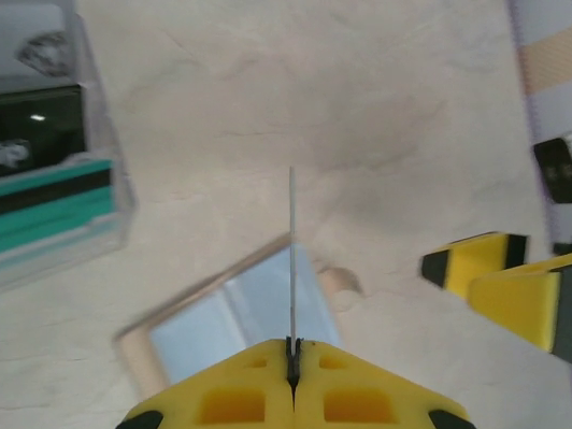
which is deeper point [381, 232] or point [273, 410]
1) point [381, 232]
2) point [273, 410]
1)
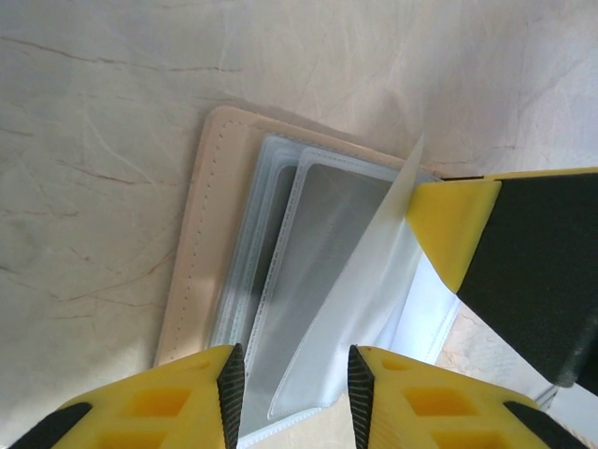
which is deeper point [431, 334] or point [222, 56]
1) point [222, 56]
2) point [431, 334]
2)
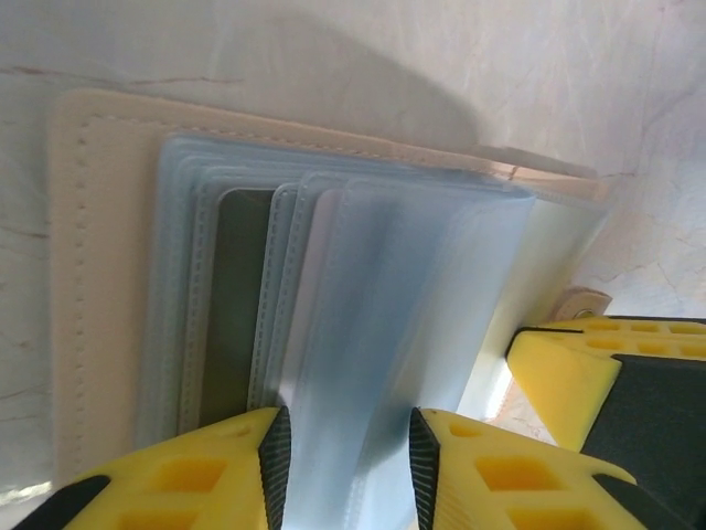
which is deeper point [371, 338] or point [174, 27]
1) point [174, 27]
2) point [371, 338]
2)
